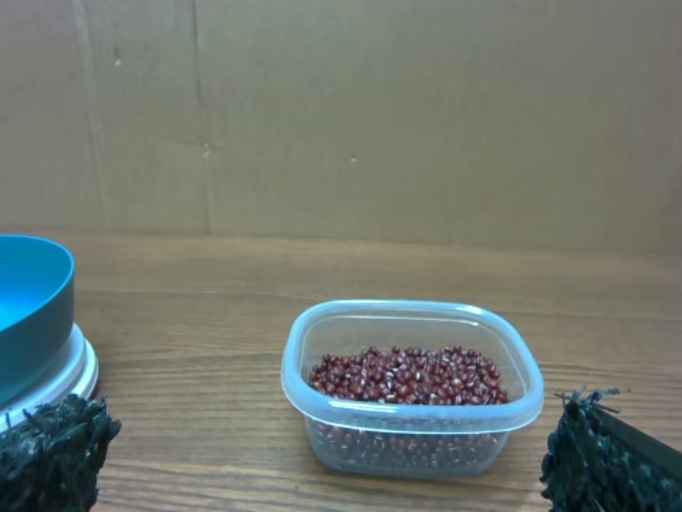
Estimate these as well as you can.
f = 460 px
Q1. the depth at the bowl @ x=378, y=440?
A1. Around 266 mm.

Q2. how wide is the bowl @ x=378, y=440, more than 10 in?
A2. No

